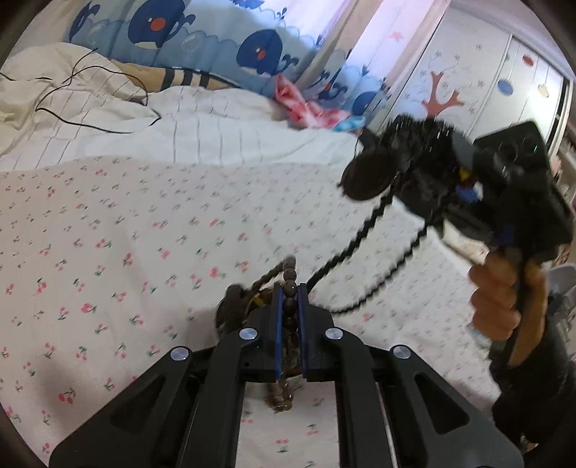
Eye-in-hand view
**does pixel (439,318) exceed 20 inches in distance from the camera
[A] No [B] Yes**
A

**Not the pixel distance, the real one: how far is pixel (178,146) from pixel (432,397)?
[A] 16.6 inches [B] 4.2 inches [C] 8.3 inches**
A

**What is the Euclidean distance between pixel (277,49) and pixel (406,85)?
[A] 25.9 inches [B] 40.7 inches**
B

